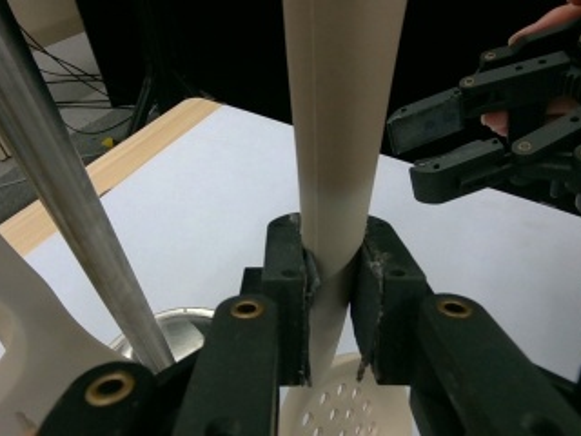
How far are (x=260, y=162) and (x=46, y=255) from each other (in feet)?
0.851

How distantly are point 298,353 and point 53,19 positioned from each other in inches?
73.27

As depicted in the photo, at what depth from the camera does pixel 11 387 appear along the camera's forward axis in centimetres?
13.9

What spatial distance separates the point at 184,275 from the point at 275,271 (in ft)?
1.058

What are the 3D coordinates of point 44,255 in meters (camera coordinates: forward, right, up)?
(0.399, -0.249, -0.038)

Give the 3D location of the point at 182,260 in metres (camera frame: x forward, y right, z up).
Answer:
(0.397, -0.108, -0.043)

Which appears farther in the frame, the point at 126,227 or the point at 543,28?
the point at 126,227

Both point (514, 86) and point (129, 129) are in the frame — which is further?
point (129, 129)

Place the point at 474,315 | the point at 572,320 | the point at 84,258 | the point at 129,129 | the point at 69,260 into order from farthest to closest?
the point at 129,129 > the point at 69,260 > the point at 572,320 > the point at 84,258 > the point at 474,315

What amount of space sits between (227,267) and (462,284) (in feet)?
0.751

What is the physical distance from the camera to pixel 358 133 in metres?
0.064

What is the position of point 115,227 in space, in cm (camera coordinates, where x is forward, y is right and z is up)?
(42.7, -18.9, -1.1)

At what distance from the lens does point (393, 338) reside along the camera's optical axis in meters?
0.079

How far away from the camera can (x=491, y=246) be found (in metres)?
0.411

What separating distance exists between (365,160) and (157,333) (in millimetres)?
200

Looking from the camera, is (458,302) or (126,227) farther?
(126,227)

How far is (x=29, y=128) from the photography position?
121 mm

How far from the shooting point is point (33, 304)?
134 millimetres

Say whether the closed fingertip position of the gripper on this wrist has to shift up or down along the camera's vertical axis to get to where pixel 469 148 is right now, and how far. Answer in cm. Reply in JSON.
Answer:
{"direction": "up", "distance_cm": 3.9}

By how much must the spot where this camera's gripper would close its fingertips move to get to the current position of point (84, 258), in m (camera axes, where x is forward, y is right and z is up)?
(0.051, -0.096, -0.009)

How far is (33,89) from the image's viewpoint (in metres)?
0.116

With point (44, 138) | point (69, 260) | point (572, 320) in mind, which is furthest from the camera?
point (69, 260)

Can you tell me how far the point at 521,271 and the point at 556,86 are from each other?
9.73 inches

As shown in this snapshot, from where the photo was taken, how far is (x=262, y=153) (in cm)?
51.9

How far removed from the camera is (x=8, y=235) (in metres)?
0.444

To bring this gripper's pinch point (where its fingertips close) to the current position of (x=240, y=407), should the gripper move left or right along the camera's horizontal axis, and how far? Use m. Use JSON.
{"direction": "left", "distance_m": 0.017}

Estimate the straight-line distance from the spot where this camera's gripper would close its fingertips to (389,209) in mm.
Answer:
351
